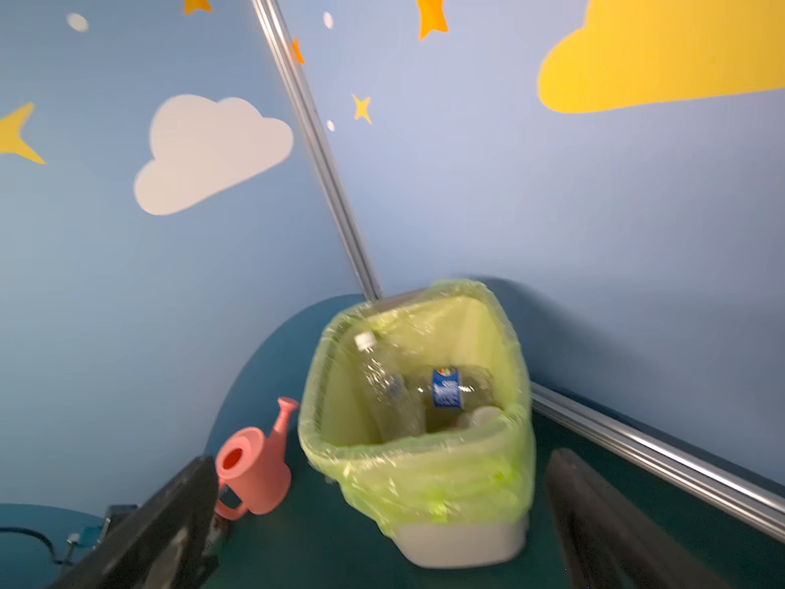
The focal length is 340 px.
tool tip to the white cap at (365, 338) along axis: 365 mm
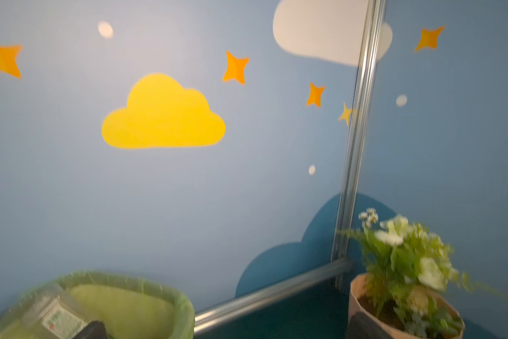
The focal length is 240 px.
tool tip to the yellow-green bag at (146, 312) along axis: 184 mm
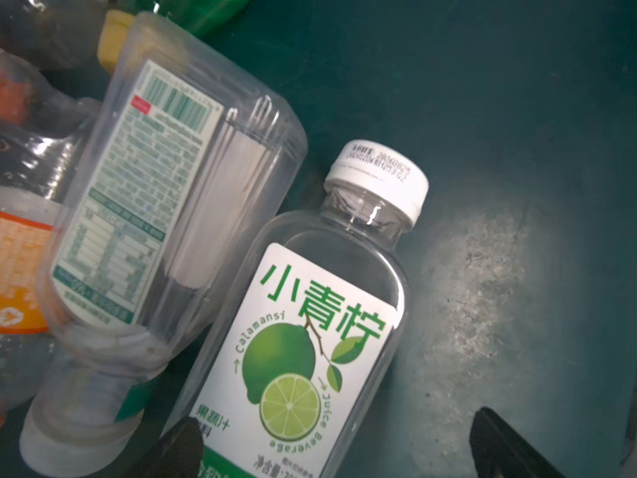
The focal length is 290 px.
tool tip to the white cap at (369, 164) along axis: 49 mm
